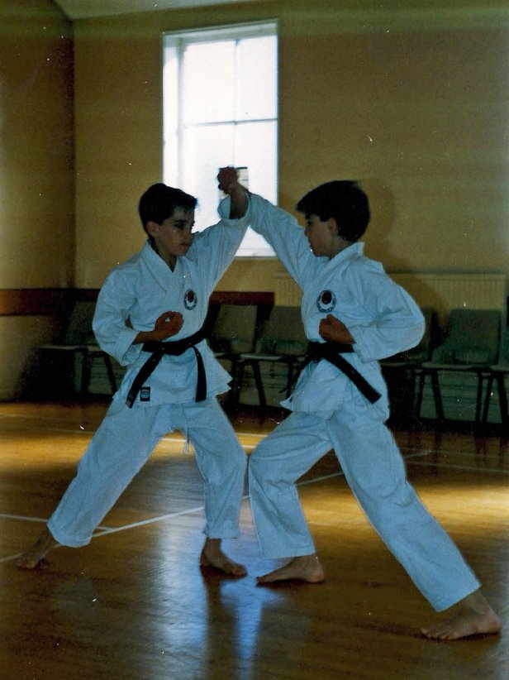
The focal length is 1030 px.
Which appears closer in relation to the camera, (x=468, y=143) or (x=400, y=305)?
(x=400, y=305)

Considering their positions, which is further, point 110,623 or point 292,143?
point 292,143

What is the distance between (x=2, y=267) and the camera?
27.8 ft

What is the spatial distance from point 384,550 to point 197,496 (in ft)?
3.70

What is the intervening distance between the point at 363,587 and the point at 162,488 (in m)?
1.72

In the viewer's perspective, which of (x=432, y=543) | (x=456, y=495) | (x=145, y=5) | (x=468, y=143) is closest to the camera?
(x=432, y=543)

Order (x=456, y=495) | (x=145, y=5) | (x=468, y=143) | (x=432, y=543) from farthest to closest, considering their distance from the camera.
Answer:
(x=145, y=5) > (x=468, y=143) > (x=456, y=495) > (x=432, y=543)

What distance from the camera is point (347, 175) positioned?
25.7 ft

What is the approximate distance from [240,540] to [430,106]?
4771 mm

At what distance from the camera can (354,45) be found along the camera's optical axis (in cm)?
777

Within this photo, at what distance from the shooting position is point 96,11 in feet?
29.0

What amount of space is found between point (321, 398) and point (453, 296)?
16.0ft

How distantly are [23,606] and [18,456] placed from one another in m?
2.81

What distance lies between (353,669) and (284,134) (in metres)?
6.35

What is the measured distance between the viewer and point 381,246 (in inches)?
305

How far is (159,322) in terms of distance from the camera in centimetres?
289

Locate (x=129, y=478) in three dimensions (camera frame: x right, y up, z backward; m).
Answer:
(-0.37, -0.40, -3.02)

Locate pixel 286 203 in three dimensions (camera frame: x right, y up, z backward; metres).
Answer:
(0.25, 1.08, -8.14)

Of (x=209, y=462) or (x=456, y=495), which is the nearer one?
(x=209, y=462)

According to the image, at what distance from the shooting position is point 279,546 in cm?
283

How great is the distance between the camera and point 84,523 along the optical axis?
299 centimetres

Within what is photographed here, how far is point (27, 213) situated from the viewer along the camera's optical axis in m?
8.67

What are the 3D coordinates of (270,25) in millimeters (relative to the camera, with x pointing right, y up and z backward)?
(127, 2483, -8148)
